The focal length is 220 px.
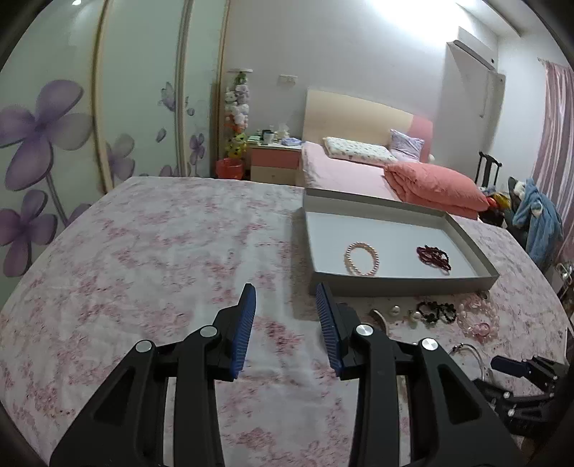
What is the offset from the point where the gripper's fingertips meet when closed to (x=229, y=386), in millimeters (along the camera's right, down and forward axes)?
(-45, 86, 11)

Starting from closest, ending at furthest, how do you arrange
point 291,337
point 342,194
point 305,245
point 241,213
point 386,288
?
1. point 291,337
2. point 386,288
3. point 305,245
4. point 241,213
5. point 342,194

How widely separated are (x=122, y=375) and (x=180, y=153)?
164.1 centimetres

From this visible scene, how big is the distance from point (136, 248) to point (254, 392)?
0.788 feet

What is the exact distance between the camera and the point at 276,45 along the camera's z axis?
62.47 inches

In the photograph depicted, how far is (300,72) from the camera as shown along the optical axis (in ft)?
5.766

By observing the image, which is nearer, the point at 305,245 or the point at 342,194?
the point at 305,245

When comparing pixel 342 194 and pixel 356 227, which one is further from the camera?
pixel 342 194

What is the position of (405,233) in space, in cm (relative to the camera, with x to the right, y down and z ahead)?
(21.4, -0.1, 36.0)

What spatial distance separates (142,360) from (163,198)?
15.21 inches

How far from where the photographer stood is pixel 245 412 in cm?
12.5

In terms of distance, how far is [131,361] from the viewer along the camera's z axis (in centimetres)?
5.3

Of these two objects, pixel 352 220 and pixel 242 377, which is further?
pixel 352 220

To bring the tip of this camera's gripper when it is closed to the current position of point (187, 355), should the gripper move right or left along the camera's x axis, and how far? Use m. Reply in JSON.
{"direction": "left", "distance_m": 0.033}

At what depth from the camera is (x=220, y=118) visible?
1934mm

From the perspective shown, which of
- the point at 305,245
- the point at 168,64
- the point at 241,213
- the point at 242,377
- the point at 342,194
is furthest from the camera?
the point at 168,64

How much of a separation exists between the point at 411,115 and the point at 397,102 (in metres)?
0.205

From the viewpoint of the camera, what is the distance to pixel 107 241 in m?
0.254

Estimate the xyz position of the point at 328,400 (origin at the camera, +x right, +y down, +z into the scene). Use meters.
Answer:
(0.033, 0.134, 0.139)

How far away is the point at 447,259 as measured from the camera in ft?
0.971

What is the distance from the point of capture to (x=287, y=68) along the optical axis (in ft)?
5.696

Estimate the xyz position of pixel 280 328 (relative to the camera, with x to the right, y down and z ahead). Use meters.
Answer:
(-0.006, 0.088, 0.195)

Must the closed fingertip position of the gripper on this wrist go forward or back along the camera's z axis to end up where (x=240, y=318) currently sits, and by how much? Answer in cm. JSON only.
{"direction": "back", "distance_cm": 4.5}

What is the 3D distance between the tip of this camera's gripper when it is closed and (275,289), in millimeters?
109

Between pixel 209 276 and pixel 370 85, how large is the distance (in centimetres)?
241.0

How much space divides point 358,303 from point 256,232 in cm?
17.0

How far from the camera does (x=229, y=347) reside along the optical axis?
0.071 meters
